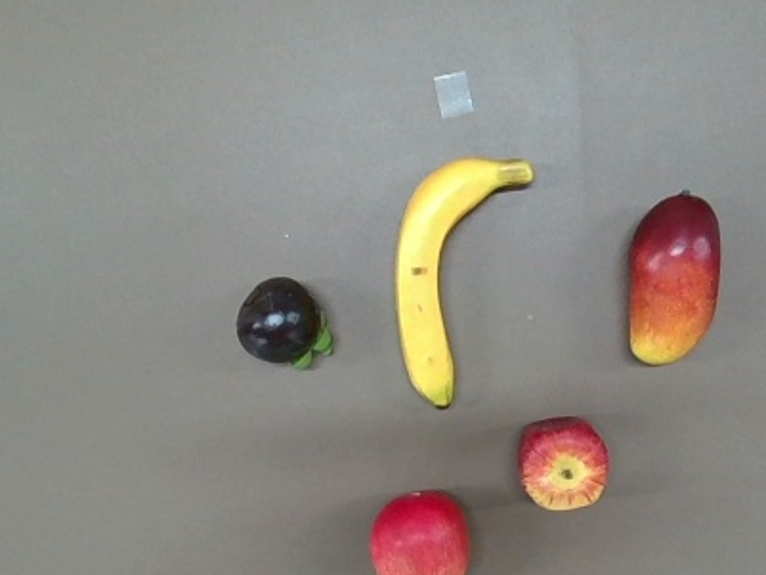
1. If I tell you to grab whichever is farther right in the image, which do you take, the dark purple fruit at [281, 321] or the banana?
The banana
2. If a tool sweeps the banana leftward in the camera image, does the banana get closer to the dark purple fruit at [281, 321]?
Yes
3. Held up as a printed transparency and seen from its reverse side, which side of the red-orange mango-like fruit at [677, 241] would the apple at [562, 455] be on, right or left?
Right
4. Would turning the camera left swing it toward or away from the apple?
Away from
